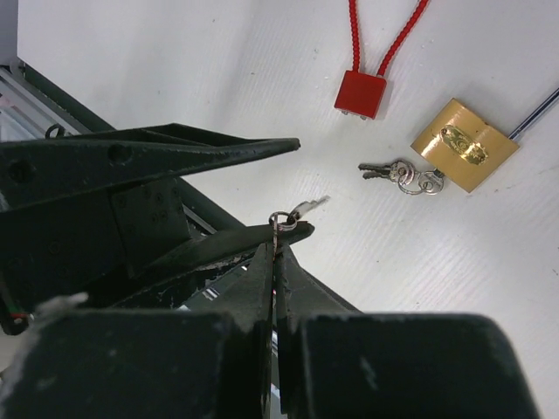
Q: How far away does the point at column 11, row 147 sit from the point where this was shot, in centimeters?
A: Estimated at 10.8 centimeters.
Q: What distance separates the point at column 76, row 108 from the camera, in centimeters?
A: Looks like 48.9 centimeters.
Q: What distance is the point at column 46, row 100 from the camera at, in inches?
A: I'd say 20.5 inches.
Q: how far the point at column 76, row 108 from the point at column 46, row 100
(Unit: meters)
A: Around 0.076 meters, point to point.
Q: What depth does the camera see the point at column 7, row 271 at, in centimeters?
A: About 11.7 centimeters.
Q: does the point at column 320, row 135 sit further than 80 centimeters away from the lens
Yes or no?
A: no
